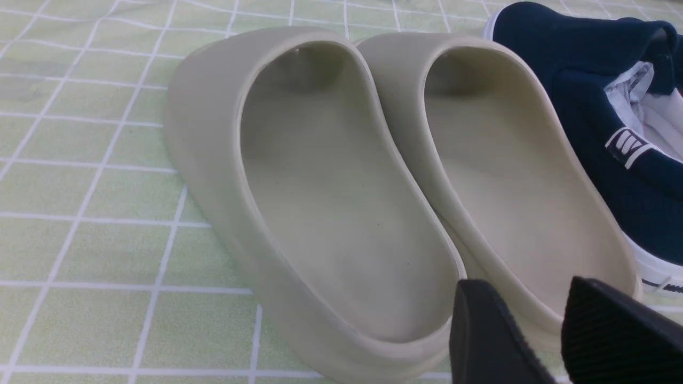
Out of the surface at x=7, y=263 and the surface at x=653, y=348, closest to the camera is the surface at x=653, y=348.
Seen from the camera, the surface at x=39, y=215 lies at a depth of 0.242 m.
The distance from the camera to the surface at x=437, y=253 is 0.230 m.
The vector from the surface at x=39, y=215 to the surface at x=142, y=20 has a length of 0.203 m.
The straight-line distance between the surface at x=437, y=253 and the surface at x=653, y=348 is 0.141 m.
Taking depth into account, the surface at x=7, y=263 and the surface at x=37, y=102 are 0.124 m apart.
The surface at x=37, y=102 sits 0.300 m from the camera.
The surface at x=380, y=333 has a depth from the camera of 0.209 m.
